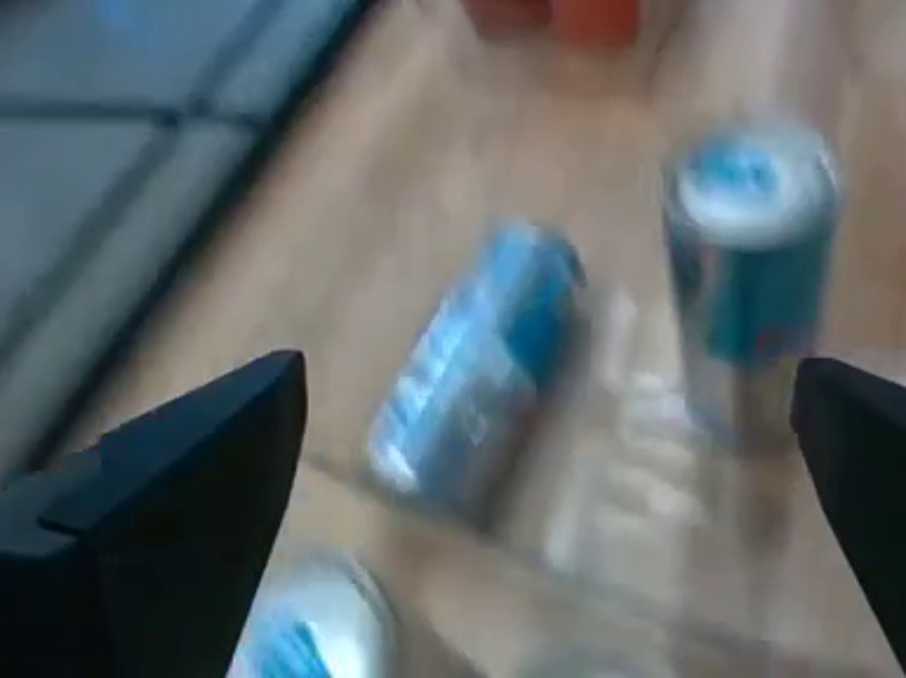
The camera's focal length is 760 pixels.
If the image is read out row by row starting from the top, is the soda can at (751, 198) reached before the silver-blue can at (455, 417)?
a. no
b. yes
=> b
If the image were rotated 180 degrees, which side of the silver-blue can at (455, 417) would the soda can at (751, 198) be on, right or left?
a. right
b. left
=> b
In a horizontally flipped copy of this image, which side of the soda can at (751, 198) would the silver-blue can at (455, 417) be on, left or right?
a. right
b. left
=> a
